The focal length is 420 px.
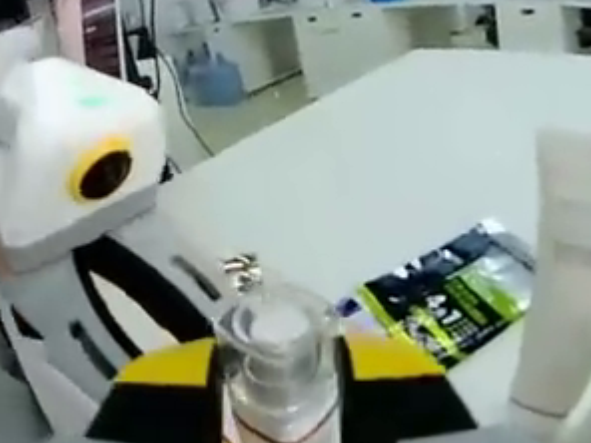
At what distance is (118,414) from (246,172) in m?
0.552

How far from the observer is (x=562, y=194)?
136mm

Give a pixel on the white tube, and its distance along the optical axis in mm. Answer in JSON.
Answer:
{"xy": [578, 262], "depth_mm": 140}

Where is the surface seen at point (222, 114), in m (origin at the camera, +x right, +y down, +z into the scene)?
(-0.595, -0.863, 3.301)

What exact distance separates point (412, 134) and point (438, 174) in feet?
0.457

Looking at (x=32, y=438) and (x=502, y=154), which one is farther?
(x=502, y=154)

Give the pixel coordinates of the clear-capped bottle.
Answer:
[278, 378]

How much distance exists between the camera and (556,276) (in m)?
0.150

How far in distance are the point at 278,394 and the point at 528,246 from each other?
321 millimetres

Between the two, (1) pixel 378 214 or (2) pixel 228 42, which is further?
(2) pixel 228 42

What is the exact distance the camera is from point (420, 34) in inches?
104.68

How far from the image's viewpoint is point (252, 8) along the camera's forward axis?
3347 millimetres

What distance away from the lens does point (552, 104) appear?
1.957 ft

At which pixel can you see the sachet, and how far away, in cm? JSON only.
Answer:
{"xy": [446, 288], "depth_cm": 33.1}

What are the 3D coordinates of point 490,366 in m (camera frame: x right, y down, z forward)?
(0.134, 0.105, 0.260)

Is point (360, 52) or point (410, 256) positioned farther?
point (360, 52)

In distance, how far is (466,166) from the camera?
0.494 m

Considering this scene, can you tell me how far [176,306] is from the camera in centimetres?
17.4

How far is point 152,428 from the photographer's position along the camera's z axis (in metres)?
0.069

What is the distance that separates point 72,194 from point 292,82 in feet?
12.223
